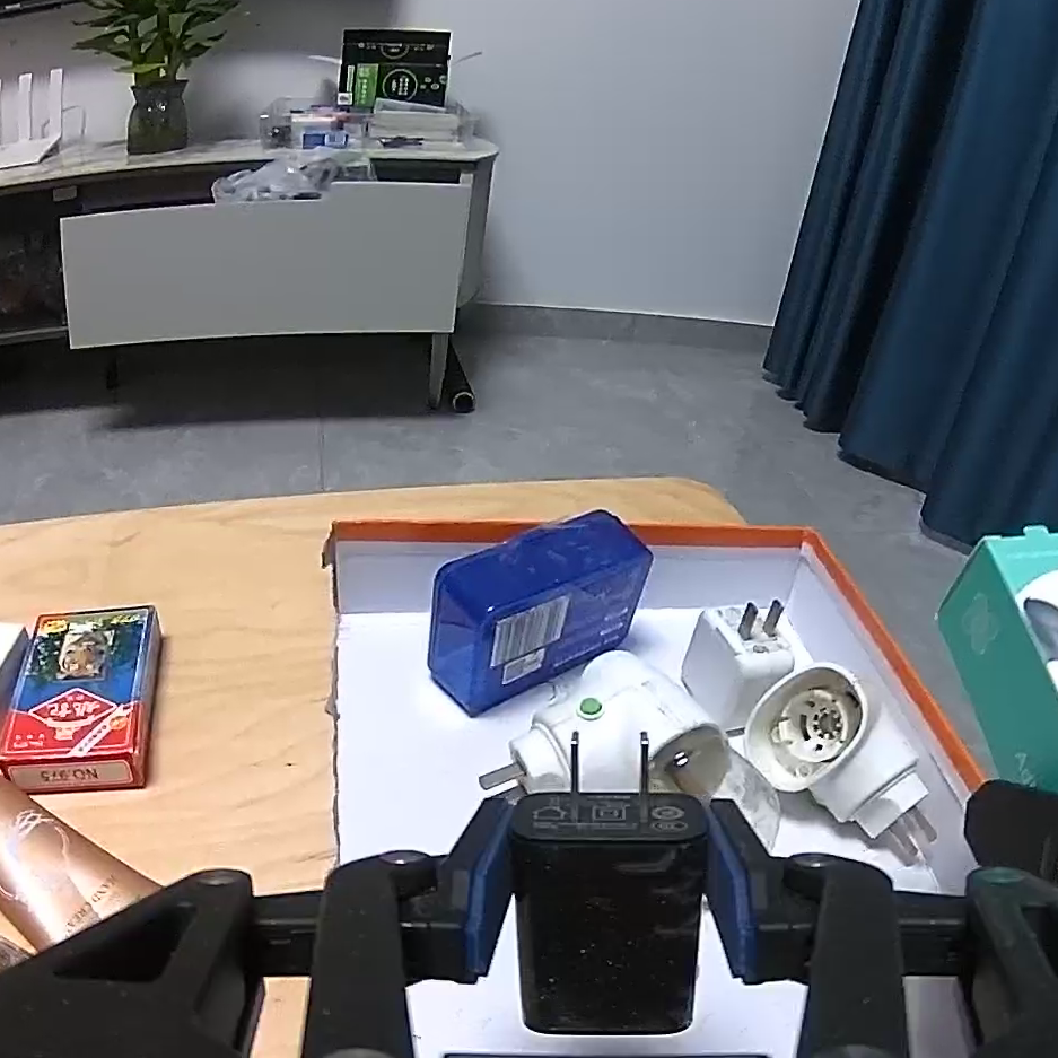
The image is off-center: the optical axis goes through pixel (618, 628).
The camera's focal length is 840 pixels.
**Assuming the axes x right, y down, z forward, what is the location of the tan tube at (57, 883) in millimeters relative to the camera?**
(-175, 81, 216)

